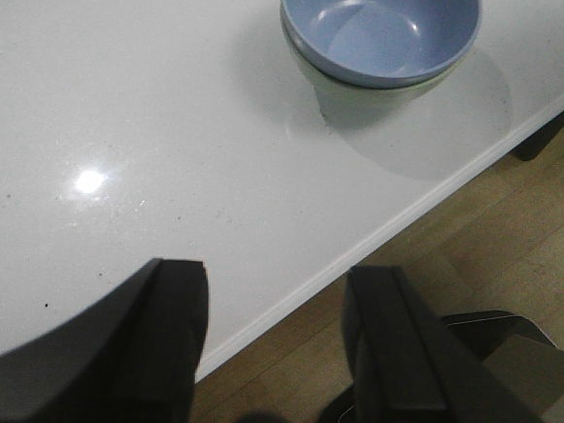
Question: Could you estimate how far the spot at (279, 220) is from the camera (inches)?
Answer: About 13.0 in.

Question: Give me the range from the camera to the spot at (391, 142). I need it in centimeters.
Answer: About 34.8 cm.

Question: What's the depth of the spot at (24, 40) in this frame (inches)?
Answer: The camera is 15.4 in from the spot at (24, 40).

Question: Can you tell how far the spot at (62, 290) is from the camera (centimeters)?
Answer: Somewhere near 31.7 cm.

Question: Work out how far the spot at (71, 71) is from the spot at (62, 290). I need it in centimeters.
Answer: 17.7 cm

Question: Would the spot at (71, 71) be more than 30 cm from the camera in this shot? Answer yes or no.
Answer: yes

